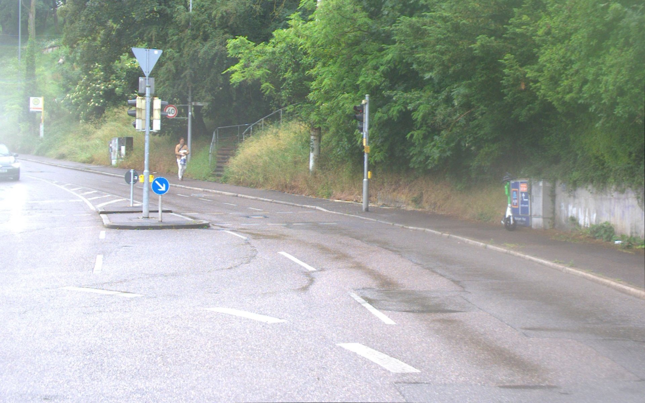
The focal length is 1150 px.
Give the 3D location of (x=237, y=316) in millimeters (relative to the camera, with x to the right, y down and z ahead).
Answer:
(-915, 1292, 12614)

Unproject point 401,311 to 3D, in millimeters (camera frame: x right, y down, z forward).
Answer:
(934, 1300, 13253)

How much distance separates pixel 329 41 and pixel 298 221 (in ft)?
19.6

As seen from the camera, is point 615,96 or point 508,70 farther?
point 508,70

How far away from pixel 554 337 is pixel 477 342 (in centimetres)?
88

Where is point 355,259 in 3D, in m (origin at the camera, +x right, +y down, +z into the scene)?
(0.60, 1.05, 19.46)

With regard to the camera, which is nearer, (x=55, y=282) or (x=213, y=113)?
(x=55, y=282)

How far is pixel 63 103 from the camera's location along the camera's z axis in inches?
2949

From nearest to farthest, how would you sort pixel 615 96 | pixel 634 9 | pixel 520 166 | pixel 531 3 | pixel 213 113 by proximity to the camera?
pixel 634 9 → pixel 615 96 → pixel 531 3 → pixel 520 166 → pixel 213 113

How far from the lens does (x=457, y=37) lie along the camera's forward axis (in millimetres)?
23895

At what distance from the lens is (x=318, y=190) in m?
40.0

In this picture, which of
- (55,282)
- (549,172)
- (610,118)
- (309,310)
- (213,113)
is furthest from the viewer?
(213,113)

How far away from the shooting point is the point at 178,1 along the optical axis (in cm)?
5296

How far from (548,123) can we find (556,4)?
115 inches

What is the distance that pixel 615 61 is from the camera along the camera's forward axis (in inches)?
753

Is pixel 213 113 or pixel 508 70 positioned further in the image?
pixel 213 113

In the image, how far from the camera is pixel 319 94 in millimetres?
40480

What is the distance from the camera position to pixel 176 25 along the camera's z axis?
5203 cm

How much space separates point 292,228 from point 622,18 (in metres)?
10.7

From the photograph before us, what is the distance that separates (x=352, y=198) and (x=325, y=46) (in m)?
5.39

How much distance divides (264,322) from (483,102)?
18523mm

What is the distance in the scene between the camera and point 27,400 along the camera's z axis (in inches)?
318

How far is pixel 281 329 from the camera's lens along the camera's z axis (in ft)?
37.3
